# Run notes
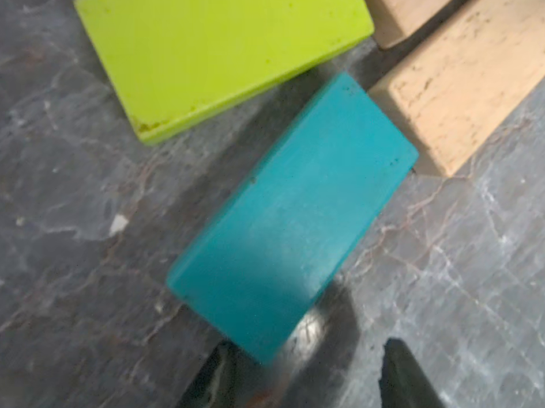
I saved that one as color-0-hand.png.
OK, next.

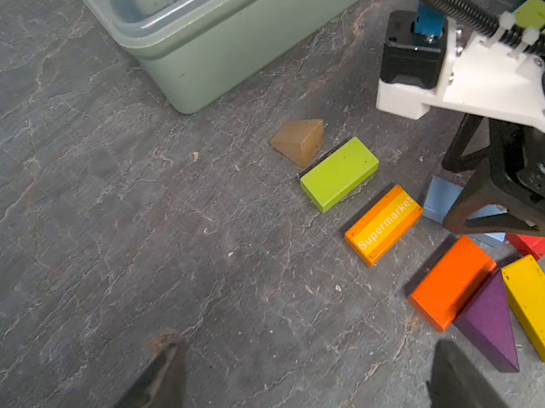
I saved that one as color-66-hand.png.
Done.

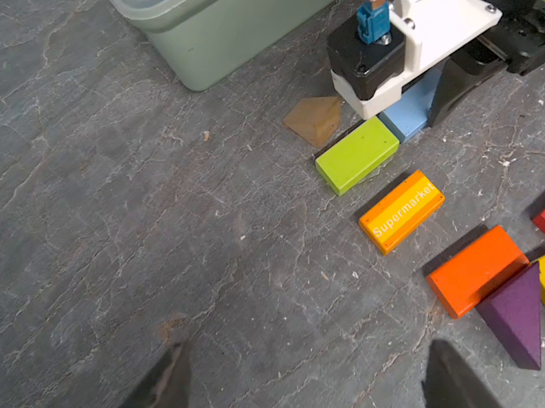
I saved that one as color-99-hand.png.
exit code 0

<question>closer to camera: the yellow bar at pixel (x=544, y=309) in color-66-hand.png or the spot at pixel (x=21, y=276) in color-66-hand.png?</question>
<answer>yellow bar at pixel (x=544, y=309) in color-66-hand.png</answer>
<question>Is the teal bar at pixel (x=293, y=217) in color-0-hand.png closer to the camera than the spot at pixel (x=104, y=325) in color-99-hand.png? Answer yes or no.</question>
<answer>yes</answer>
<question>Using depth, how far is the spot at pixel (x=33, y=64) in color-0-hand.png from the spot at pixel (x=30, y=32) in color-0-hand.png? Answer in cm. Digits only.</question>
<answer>0.7</answer>
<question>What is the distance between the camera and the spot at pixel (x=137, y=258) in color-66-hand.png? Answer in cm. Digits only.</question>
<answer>32.1</answer>
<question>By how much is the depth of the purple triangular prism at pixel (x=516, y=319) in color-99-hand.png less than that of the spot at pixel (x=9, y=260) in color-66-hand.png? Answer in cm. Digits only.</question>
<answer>10.7</answer>
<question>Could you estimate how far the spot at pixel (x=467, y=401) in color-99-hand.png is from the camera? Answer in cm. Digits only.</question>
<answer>7.6</answer>
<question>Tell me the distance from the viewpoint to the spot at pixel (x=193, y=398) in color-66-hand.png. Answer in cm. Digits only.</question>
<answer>28.2</answer>
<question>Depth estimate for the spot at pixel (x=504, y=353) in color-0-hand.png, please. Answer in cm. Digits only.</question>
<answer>12.4</answer>
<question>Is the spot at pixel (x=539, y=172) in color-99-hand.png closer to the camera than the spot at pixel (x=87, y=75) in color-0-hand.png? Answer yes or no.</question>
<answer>no</answer>
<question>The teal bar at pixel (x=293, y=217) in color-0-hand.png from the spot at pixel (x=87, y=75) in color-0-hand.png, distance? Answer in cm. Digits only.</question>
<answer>5.6</answer>
